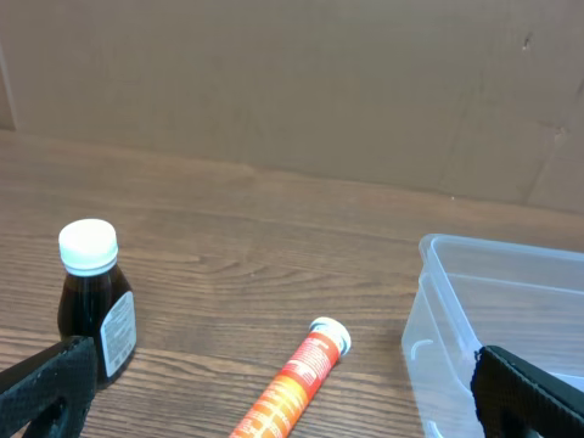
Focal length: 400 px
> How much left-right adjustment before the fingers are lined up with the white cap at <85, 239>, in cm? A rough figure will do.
left by 11 cm
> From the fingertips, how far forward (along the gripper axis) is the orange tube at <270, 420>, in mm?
about 81 mm
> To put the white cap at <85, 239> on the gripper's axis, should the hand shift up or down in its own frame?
down
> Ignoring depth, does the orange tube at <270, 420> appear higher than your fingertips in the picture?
no
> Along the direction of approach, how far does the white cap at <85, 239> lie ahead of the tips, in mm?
about 117 mm
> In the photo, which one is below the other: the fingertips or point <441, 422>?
point <441, 422>
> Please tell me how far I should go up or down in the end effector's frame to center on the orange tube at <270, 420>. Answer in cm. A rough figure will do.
down by 13 cm
